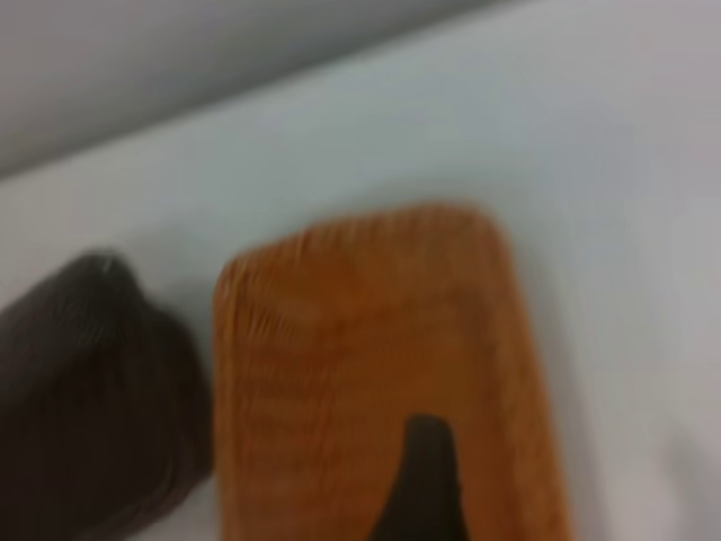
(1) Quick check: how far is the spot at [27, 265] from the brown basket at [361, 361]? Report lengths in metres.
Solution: around 0.353 m
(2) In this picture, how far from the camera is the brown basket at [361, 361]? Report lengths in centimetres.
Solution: around 45.9 cm
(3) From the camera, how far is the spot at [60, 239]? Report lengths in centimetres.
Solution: around 62.0 cm
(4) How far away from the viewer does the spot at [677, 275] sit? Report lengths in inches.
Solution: around 15.0 in
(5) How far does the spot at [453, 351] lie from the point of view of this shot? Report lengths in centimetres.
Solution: around 43.4 cm
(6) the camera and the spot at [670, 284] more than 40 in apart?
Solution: no
